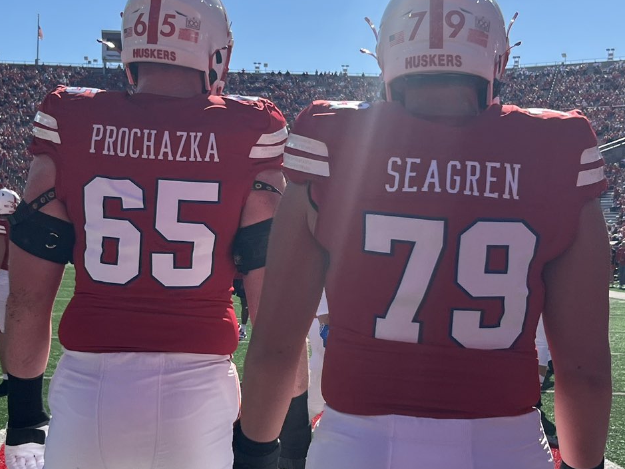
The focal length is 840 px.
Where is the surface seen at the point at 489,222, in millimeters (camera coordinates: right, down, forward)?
(362, -25, 1742)

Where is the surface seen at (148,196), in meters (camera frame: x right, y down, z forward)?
(-0.47, -0.11, 2.36)

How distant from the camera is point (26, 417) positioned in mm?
2670

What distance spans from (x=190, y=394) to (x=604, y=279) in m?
1.16

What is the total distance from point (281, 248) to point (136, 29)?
3.47 ft

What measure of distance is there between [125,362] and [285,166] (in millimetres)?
855

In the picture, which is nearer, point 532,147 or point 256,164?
point 532,147

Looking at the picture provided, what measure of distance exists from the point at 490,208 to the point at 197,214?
3.11ft

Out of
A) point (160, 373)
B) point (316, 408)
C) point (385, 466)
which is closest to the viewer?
point (385, 466)

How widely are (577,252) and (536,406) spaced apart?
365 mm

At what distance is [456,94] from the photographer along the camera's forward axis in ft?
6.20

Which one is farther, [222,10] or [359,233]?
[222,10]

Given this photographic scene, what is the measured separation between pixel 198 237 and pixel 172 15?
69 cm

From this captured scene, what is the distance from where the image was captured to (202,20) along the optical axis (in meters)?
2.59

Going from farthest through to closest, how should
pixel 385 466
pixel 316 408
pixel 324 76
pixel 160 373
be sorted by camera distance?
1. pixel 324 76
2. pixel 316 408
3. pixel 160 373
4. pixel 385 466

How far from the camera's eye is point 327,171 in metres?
1.78

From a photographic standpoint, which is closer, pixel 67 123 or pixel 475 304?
pixel 475 304

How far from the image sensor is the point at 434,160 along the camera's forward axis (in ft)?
5.73

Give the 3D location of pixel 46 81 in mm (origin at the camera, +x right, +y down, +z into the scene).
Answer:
(-16867, -9690, 52708)

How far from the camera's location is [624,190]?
42049 mm

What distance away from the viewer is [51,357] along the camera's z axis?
1206cm

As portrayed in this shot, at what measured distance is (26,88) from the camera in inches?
2043

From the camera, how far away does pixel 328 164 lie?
179 centimetres
